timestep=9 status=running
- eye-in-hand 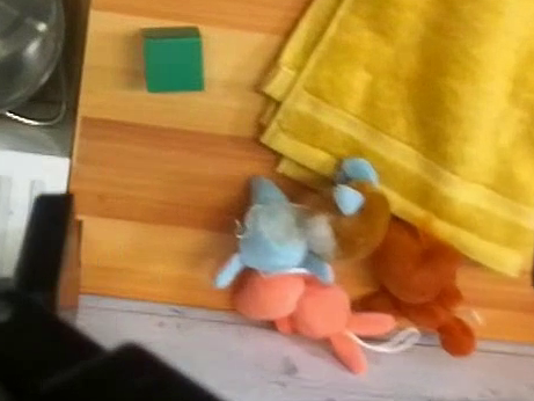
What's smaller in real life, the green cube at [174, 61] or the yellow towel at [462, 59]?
the green cube

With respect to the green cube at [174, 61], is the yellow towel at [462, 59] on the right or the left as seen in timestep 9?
right

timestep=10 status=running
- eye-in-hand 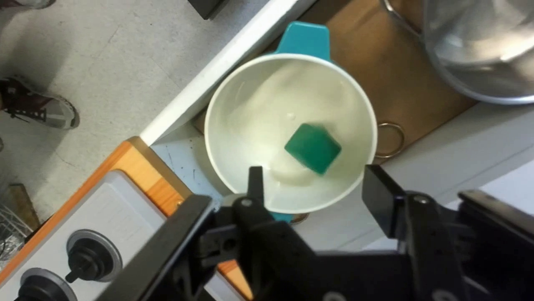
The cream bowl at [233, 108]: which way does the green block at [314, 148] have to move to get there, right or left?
left

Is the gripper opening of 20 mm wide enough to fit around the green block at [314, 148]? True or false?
false

